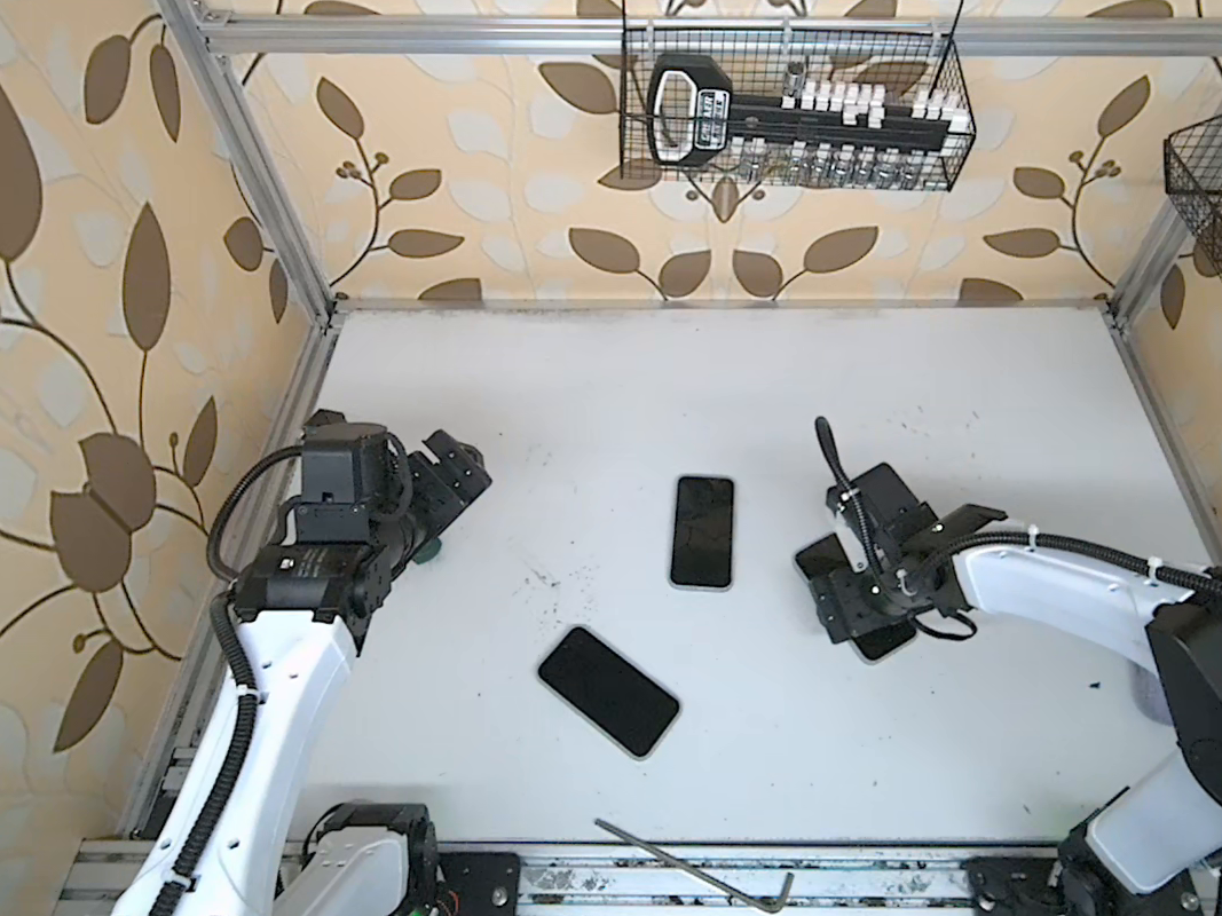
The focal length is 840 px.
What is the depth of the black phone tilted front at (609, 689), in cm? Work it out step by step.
Endpoints: (555, 646), (663, 732)
Actual span ≈ 14.2 cm
Span in the image = √((663 − 555)² + (732 − 646)²) = 138 px
Distance from the camera = focal length × actual span / span in the image = 840 × 14.2 / 138 = 86.4 cm
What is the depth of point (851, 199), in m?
1.124
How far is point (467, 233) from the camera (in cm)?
116.7
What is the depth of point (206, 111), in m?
0.990
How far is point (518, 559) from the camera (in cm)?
97.7
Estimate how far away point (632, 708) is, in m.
0.859
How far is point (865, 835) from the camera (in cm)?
78.8
